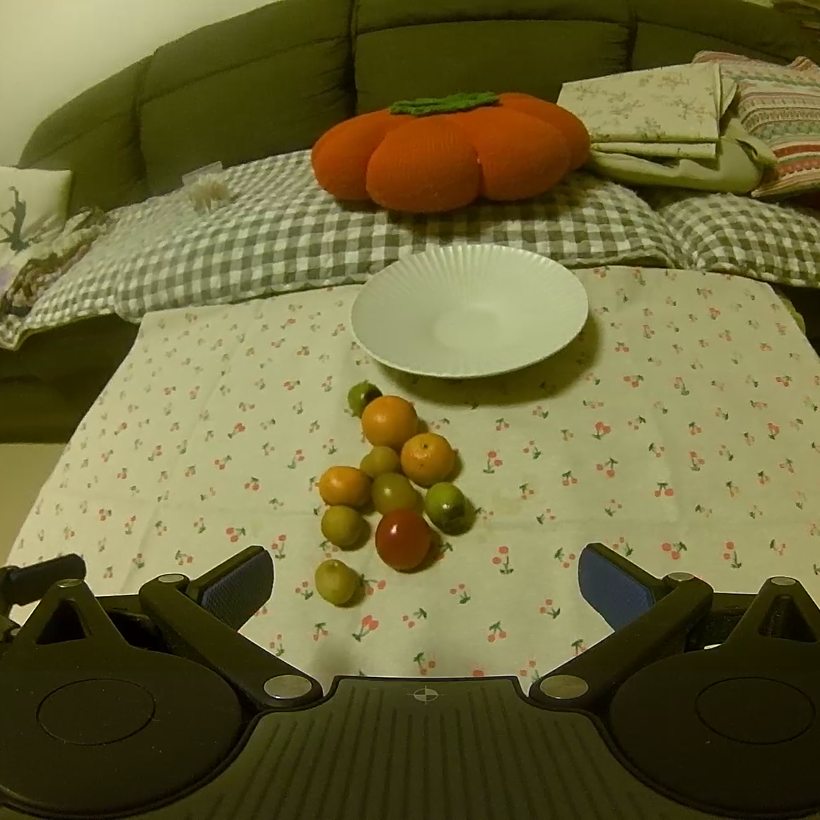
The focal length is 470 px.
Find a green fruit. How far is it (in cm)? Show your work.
Location: (337, 582)
Endpoints: (316, 569), (353, 594)
Size in the image = sqrt((353 - 316)^2 + (594 - 569)^2) = 45 px
Actual size ≈ 2.7 cm
Distance from the camera = focal length * actual size / size in the image = 470 * 2.7 / 45 = 28.2 cm
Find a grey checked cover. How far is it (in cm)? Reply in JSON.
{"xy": [284, 234], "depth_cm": 52.1}
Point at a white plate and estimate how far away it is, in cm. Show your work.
Location: (452, 311)
Endpoints: (351, 311), (588, 311)
Size in the image = 588 - 351 = 237 px
Actual size ≈ 20.7 cm
Distance from the camera = focal length * actual size / size in the image = 470 * 20.7 / 237 = 41.1 cm
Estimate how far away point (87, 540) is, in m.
0.33
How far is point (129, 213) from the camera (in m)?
0.85
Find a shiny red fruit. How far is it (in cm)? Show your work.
Location: (403, 536)
Endpoints: (394, 568), (410, 510)
Size in the image = sqrt((410 - 394)^2 + (568 - 510)^2) = 60 px
Actual size ≈ 3.7 cm
Distance from the camera = focal length * actual size / size in the image = 470 * 3.7 / 60 = 29.0 cm
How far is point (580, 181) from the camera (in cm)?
54.6
